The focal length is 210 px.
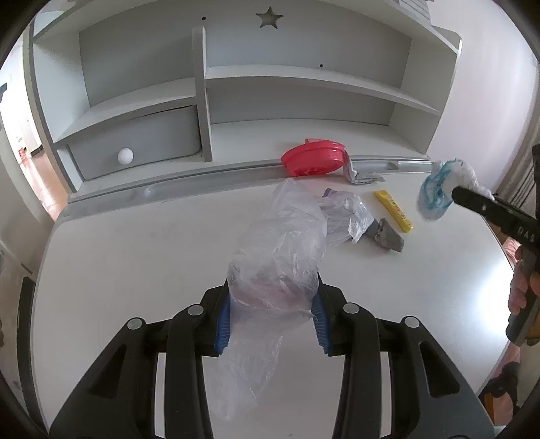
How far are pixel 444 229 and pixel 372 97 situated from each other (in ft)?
1.195

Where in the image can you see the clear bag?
(290,236)

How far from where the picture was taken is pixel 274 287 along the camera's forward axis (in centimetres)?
9.5

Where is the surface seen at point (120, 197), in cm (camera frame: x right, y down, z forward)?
(-21.2, -3.2, 23.8)

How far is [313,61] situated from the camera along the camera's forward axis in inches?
12.72

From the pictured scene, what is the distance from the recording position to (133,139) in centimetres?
23.8

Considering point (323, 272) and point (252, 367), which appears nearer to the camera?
point (252, 367)

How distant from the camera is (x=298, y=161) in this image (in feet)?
0.775

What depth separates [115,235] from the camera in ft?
0.649

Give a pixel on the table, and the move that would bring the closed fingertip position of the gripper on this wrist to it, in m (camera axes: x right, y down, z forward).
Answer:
[118, 256], offset (-0.166, 0.005, 0.050)

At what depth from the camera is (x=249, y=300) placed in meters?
0.096

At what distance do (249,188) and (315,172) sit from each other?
0.092 meters

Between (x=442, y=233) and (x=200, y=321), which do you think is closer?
(x=200, y=321)

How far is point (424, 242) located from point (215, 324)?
270mm

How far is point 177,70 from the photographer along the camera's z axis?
0.903 ft

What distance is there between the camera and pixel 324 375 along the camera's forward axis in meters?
0.128

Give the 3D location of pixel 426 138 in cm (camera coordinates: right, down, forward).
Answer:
(38.0, -19.9, 37.0)

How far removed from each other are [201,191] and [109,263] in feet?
0.475

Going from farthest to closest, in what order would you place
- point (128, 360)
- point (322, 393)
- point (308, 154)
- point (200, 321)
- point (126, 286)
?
point (308, 154)
point (126, 286)
point (322, 393)
point (200, 321)
point (128, 360)
